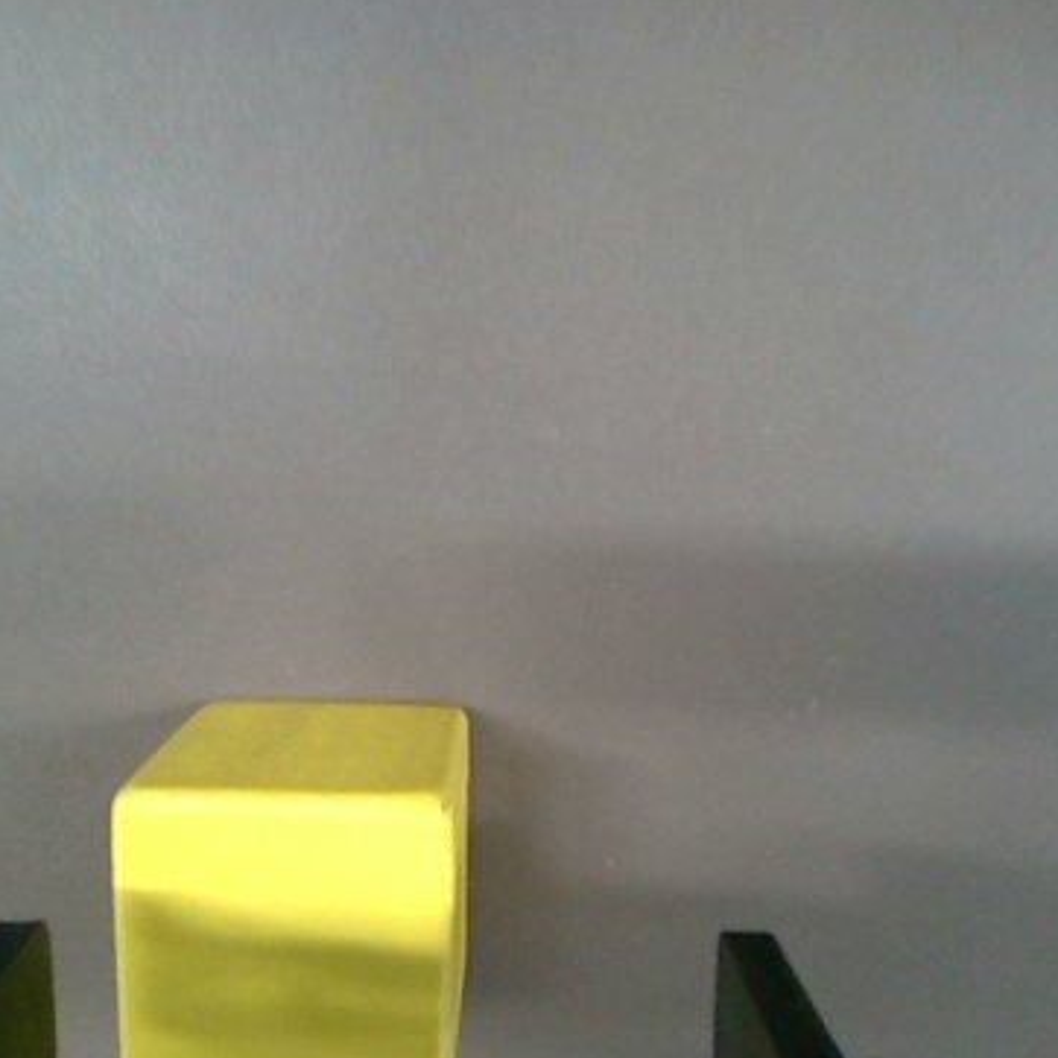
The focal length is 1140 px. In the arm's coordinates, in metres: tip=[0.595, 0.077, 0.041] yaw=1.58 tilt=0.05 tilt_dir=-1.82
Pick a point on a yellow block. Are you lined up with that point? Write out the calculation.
Yellow block: pixel (293, 904)
Going straight down, the gripper lands at: (394, 959)
Offset right in the picture: about -0.015 m
Offset up in the picture: about 0.008 m
Picture right, in the arm's axes = (cos(yaw), sin(yaw)) = (cos(1.58), sin(1.58)) = (-0.009, 1.000)
Picture up, in the arm's axes = (-sin(yaw), cos(yaw)) = (-1.000, -0.009)
Move = offset right * picture right + offset up * picture up = -0.015 * (-0.009, 1.000) + 0.008 * (-1.000, -0.009) = (-0.008, -0.015) m
Goal = tip + move = (0.595, 0.077) + (-0.008, -0.015) = (0.587, 0.062) m
Distance to move = sqrt((-0.008)^2 + (-0.015)^2) = 0.017 m
Lined up (within 0.02 m)? 0.017 < 0.02, so yes
